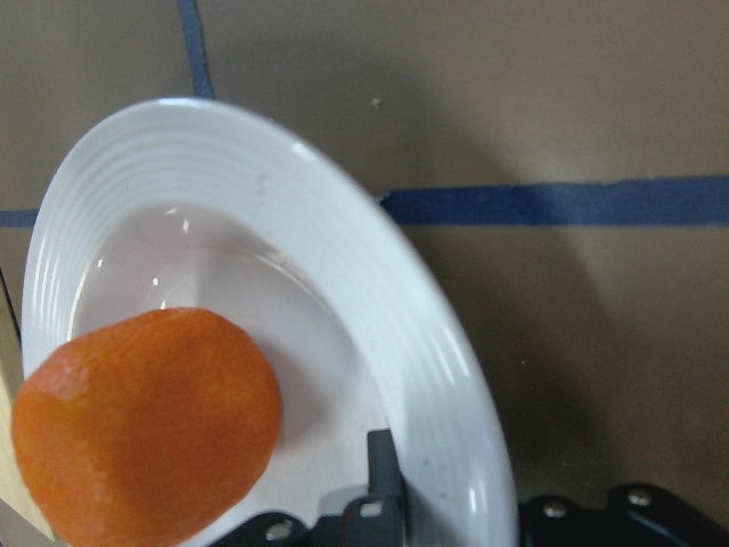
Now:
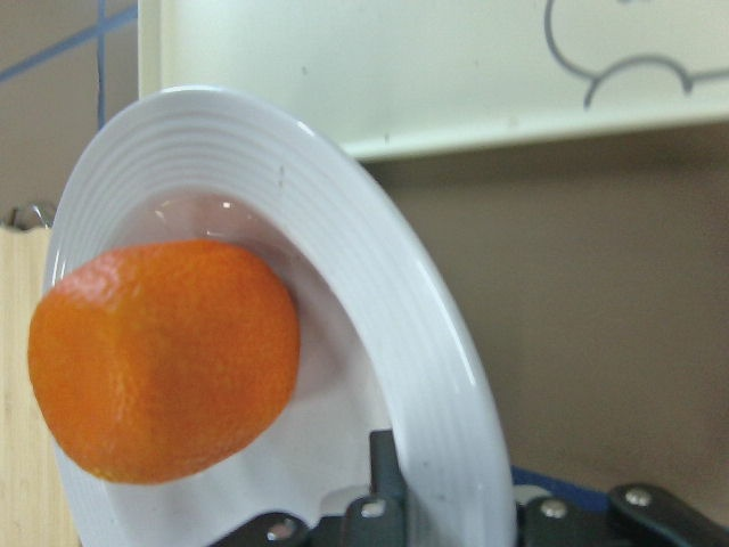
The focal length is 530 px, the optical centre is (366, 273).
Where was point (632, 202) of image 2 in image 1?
out of view
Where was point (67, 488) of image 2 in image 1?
out of view
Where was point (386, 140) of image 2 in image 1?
out of view
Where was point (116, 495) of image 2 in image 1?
out of view
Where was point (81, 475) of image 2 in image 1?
out of view
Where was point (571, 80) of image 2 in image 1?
out of view
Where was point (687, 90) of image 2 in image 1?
out of view
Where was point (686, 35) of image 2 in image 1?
out of view
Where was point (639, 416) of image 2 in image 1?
[587, 32]
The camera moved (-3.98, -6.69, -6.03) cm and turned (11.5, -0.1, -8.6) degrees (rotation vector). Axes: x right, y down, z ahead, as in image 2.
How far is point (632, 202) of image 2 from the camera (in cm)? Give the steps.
In image 1: out of view, so can't triangulate
Depth by eye ~ 17.4 cm
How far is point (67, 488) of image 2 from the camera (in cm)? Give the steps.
In image 1: out of view, so can't triangulate
Depth by eye ~ 24.2 cm
